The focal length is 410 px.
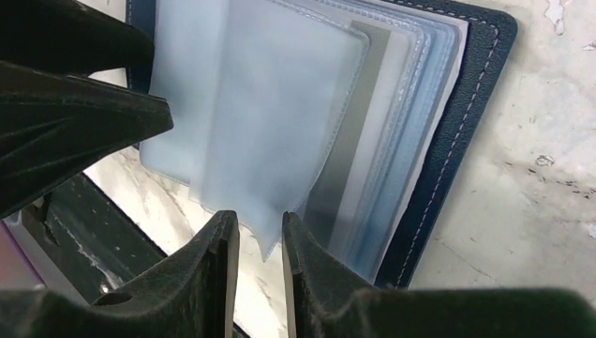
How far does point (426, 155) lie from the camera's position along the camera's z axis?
126 mm

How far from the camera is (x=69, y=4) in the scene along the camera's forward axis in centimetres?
14.4

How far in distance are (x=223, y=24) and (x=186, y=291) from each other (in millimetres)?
107

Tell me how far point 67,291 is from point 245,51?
0.321 m

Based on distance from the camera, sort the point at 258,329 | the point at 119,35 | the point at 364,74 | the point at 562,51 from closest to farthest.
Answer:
the point at 562,51, the point at 364,74, the point at 119,35, the point at 258,329

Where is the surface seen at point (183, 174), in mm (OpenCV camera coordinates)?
(-56, 2, 193)

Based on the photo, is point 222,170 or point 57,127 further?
point 222,170

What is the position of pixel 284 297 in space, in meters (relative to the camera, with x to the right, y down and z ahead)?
(-0.007, 0.061, 0.194)

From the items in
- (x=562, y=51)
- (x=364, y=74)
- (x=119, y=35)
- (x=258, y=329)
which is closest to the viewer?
(x=562, y=51)

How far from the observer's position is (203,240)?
0.109 meters

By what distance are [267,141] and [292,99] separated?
2.0 cm

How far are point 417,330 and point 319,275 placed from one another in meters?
0.055

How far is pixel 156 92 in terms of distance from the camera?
178 mm

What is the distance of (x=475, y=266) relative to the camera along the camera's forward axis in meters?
0.135

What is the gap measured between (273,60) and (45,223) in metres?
0.293

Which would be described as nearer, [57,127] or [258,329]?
[57,127]

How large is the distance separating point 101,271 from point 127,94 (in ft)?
0.683

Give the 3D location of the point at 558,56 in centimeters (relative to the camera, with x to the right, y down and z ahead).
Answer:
(6.5, -2.8, 10.6)

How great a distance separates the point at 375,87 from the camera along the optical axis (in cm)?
12.6

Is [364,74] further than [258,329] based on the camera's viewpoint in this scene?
No

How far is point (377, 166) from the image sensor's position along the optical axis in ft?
0.440

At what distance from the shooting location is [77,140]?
14.4 cm

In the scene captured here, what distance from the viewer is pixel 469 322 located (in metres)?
0.032
